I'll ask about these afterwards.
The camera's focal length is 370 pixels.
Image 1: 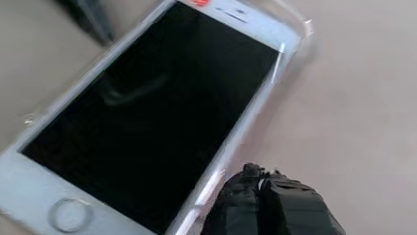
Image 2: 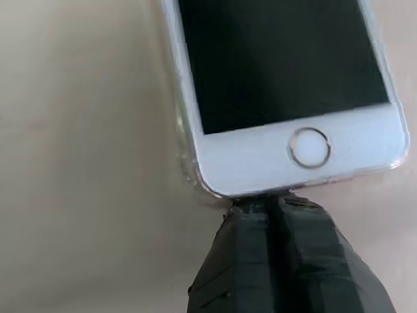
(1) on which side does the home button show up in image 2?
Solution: right
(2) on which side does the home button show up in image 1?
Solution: left
